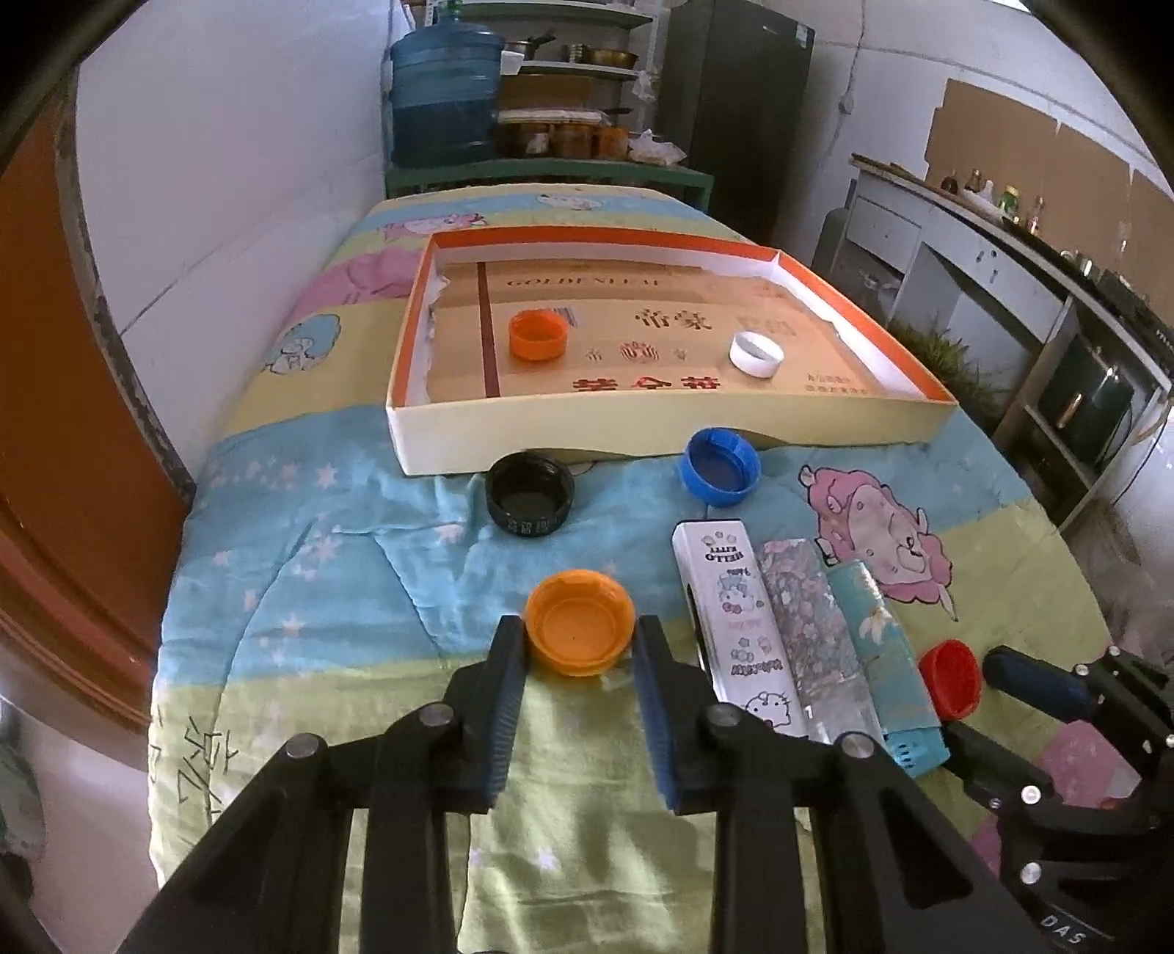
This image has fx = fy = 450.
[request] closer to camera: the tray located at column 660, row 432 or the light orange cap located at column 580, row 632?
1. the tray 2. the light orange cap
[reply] 2.
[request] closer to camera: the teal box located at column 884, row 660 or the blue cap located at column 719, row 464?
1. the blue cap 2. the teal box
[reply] 2.
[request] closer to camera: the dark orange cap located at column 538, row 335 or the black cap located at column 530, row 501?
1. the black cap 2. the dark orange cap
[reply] 1.
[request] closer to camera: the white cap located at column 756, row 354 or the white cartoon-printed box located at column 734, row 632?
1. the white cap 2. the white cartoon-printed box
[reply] 2.
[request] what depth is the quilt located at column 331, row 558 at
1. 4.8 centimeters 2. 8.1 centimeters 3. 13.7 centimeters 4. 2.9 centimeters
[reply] 3.
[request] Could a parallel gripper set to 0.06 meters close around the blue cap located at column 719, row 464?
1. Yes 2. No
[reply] 1.
